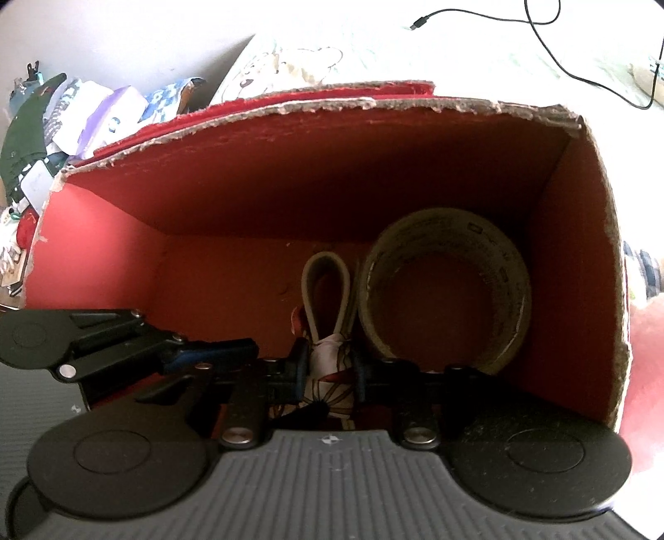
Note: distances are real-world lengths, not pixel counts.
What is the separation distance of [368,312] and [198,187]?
118 millimetres

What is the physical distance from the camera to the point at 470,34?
0.263m

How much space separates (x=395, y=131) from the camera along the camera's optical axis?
99 mm

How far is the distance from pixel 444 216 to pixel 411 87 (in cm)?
7.1

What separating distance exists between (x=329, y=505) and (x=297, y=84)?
0.357 metres

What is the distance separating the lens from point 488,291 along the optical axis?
173 millimetres

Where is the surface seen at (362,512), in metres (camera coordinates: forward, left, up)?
(0.036, -0.005, -0.036)

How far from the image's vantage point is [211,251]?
0.247 m

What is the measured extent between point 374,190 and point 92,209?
0.685 feet

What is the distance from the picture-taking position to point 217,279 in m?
0.237

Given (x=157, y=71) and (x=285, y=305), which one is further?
(x=157, y=71)

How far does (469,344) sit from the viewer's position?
0.554 ft

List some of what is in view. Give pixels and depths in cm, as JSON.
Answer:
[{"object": "beige tape roll", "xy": [446, 287], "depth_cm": 18.3}, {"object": "white-and-red patterned cloth pouch", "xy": [328, 376], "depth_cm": 12.2}, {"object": "printed sheet", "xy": [291, 67], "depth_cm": 31.2}, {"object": "red cardboard box", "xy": [291, 166], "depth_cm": 13.2}]

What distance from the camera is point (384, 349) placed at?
0.119m

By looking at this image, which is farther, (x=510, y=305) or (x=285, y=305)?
(x=285, y=305)

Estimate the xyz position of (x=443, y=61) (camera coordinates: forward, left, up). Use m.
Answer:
(0.256, -0.122, 0.224)

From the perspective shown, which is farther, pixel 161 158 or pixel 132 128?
pixel 132 128

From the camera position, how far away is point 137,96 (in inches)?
15.26
